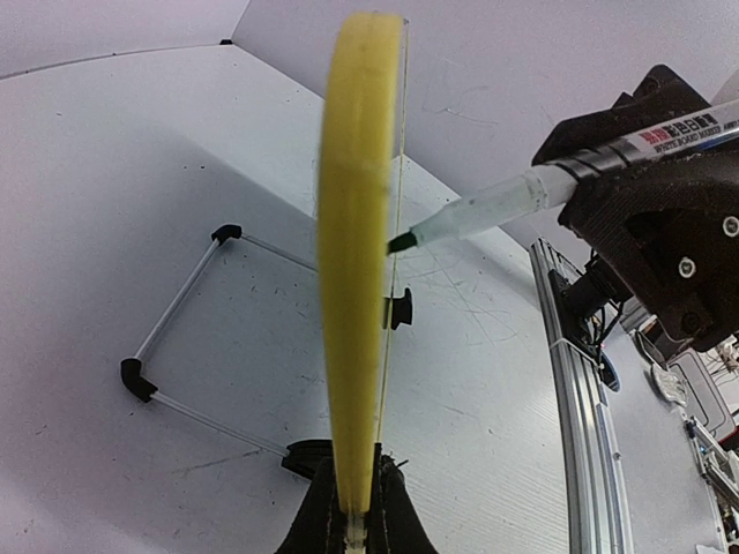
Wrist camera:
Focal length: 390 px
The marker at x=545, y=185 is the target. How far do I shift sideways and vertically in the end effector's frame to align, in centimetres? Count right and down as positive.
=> 4.0, -7.0
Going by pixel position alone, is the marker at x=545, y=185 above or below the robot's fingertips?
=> Above.
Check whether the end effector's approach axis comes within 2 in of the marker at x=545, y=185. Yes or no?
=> No.
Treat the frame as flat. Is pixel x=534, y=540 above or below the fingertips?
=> Below.
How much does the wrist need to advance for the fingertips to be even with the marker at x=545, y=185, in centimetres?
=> 1.6
